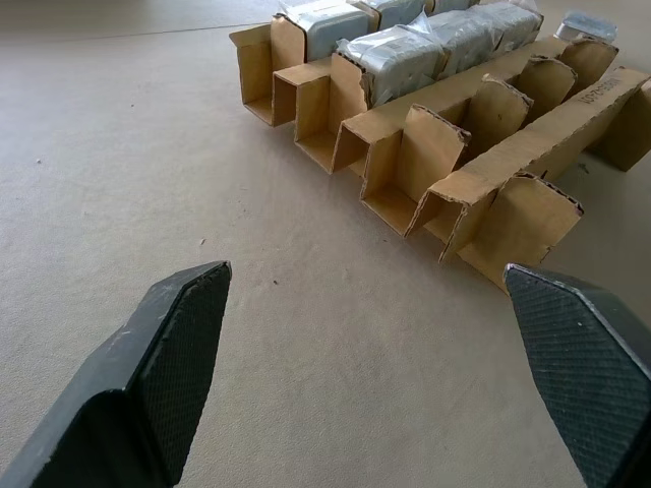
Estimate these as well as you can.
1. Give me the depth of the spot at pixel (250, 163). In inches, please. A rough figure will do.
8 inches.
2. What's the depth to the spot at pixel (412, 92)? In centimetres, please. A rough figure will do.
20 centimetres.
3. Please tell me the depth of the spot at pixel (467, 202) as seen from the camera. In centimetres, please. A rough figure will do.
14 centimetres.
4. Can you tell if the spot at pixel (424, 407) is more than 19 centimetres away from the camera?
No.
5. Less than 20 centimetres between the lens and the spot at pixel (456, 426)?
Yes.
